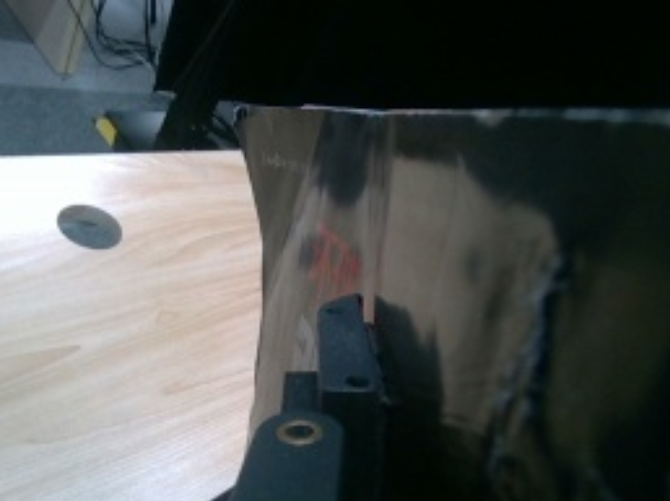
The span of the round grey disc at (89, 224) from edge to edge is 5 cm.
